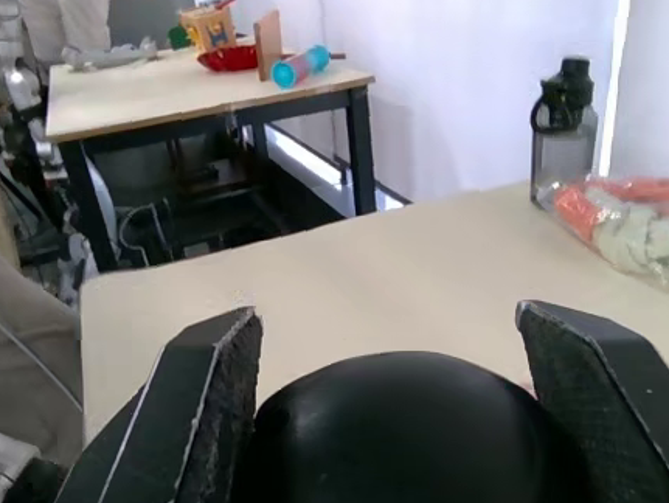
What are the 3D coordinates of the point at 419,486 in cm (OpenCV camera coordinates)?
(0.9, 2.6, 6.6)

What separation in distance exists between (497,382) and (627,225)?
2.178 feet

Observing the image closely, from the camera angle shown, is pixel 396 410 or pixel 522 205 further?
pixel 522 205

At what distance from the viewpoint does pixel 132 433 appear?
6.3cm

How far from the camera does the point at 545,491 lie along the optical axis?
0.068 meters

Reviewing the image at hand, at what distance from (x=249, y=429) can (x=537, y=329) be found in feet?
0.144

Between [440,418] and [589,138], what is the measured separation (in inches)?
32.08

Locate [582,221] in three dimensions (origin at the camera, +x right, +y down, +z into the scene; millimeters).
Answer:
(291, -35, 721)

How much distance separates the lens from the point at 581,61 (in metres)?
0.801

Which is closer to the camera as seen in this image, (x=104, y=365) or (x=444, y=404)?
(x=444, y=404)

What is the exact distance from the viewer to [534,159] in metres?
0.842

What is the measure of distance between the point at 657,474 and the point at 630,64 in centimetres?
97.1

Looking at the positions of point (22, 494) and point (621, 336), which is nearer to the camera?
point (621, 336)

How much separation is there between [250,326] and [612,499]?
0.172 ft

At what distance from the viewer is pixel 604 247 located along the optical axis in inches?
27.12

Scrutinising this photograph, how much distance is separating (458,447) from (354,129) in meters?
1.534

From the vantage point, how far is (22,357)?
73.2 centimetres

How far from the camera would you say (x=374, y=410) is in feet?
0.245

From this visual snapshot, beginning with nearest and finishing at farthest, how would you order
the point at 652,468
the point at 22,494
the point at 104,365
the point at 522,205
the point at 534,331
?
1. the point at 652,468
2. the point at 534,331
3. the point at 22,494
4. the point at 104,365
5. the point at 522,205

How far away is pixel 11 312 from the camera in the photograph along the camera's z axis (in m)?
0.745

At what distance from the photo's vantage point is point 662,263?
639 millimetres

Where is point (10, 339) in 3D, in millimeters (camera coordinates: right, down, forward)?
(-391, 106, 726)

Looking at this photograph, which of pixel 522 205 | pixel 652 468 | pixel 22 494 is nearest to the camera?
pixel 652 468
